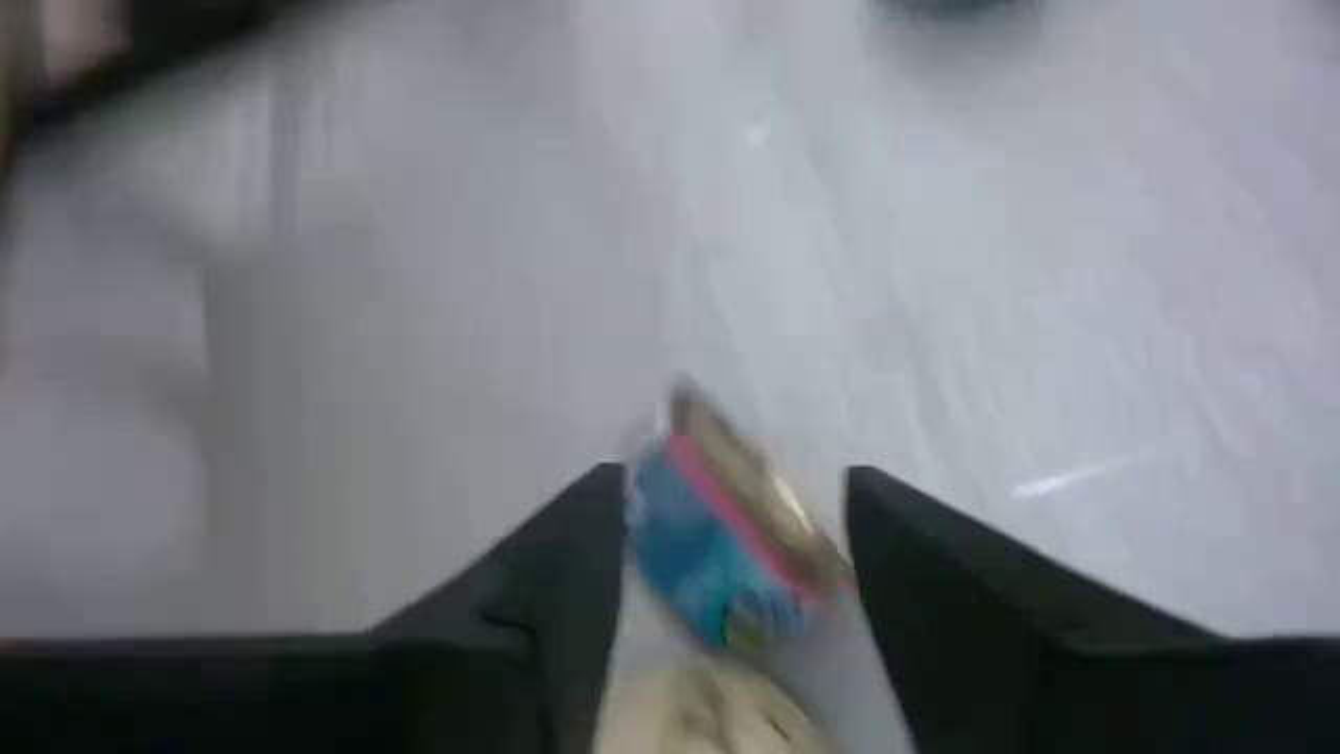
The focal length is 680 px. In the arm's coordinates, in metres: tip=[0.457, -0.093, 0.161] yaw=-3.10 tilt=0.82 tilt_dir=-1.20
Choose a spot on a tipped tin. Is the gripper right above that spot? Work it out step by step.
Tipped tin: pixel (721, 522)
Spot straight below the gripper: (818, 568)
Error right in the image ~ -0.023 m
Error up in the image ~ 0.011 m
Image right, in the arm's axes = (cos(yaw), sin(yaw)) = (cos(-3.10), sin(-3.10)) = (-0.999, -0.042)
Image up, in the arm's axes = (-sin(yaw), cos(yaw)) = (0.042, -0.999)
Move = error right * image right + error up * image up = -0.023 * (-0.999, -0.042) + 0.011 * (0.042, -0.999) = (0.023, -0.010) m
New position = tip + move = (0.457, -0.093) + (0.023, -0.010) = (0.480, -0.103) m
Distance to move = sqrt(0.023**2 + (-0.010)**2) = 0.025 m
Lined up (within 0.02 m)? 0.025 >= 0.02, so no
